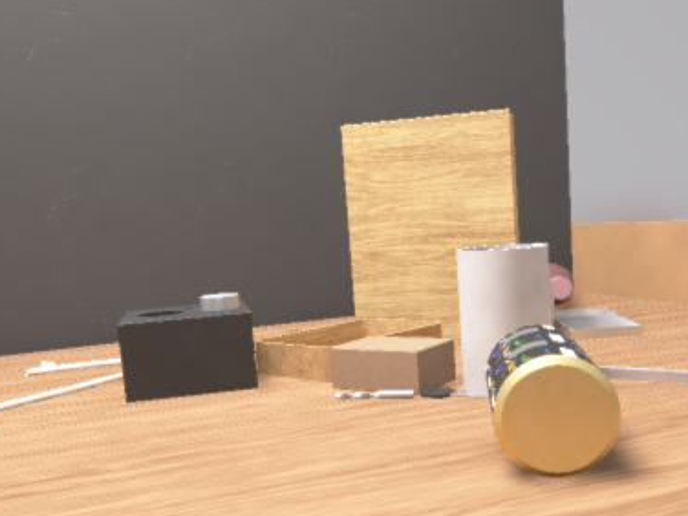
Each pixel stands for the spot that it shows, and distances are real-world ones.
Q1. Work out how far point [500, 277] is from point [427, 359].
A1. 10cm

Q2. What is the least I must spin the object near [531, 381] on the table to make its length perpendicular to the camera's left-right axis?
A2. 8°

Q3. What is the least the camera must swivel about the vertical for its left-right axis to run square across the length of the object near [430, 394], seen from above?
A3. 49°

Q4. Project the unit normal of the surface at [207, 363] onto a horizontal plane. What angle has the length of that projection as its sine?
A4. 90°

